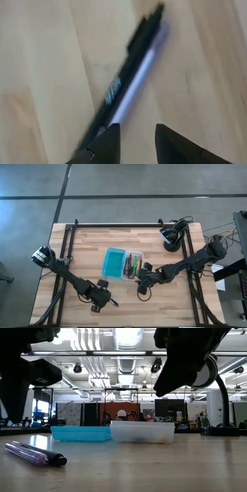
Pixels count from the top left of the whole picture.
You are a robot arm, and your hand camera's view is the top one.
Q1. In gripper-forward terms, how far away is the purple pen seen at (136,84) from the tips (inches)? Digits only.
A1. 1.7

